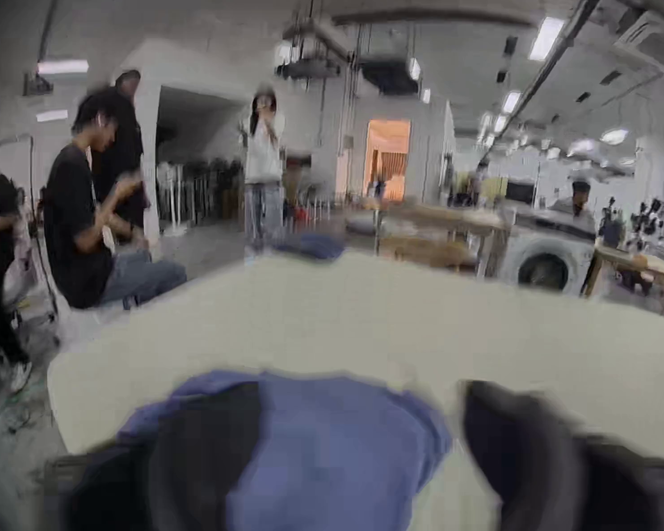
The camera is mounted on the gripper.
Please tell me the depth of the spot at (239, 184) as seen from the camera.
1. 455.3 cm
2. 889.2 cm
-> 1
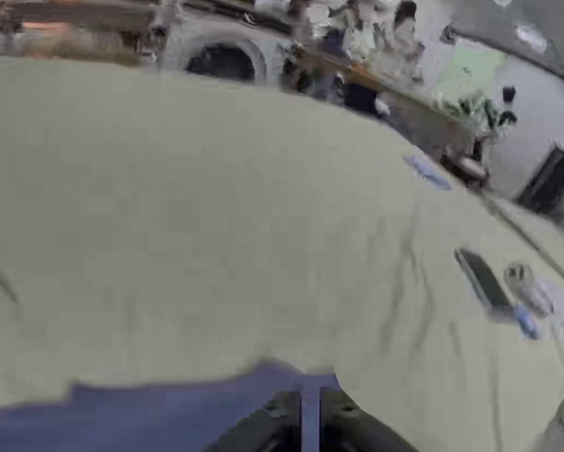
Please tell me the depth of the spot at (131, 104) as seen from the camera.
1. 56.4 cm
2. 118.7 cm
-> 1
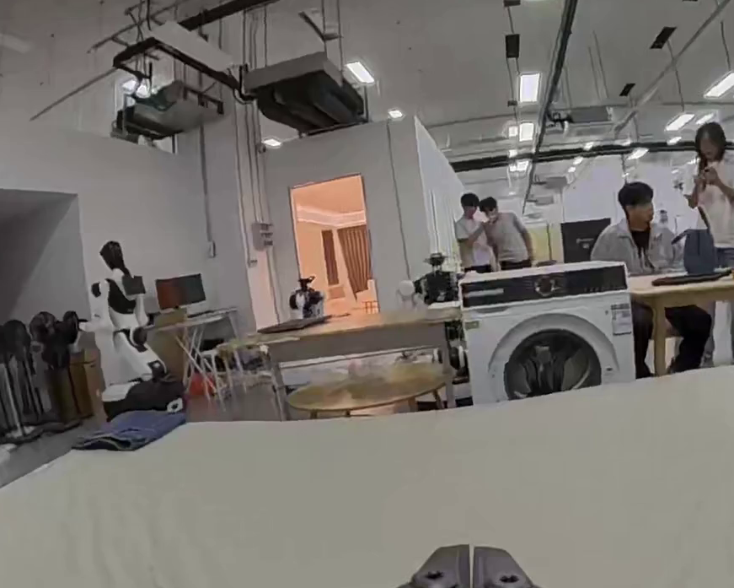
Please tell me the depth of the spot at (423, 166) as seen from the camera.
1. 1138.8 cm
2. 677.5 cm
-> 2
